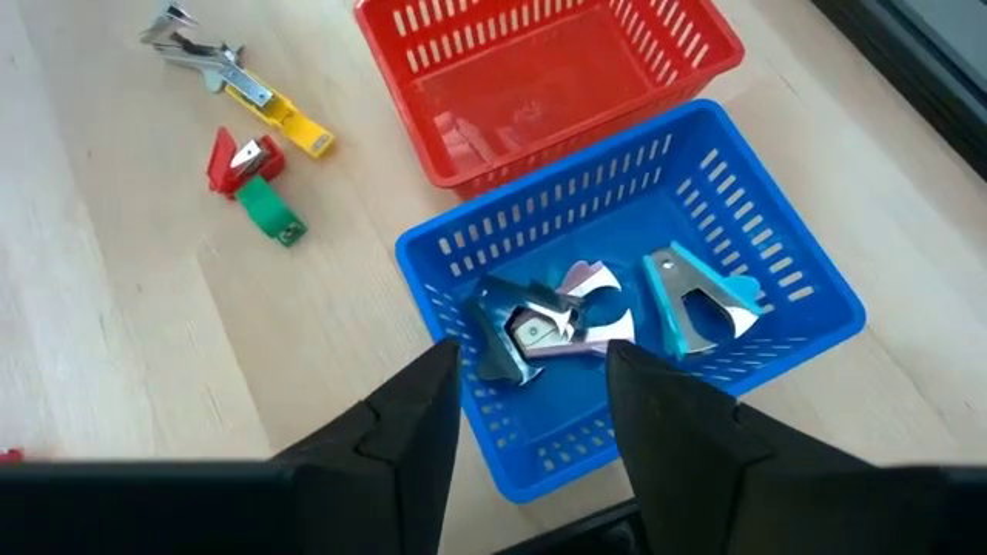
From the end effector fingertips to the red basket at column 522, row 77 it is 8.9in.
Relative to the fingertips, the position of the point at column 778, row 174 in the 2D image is higher.
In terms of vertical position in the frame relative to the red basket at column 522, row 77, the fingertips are further down.
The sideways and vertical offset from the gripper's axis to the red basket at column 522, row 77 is 0.3in right and 2.4in up.
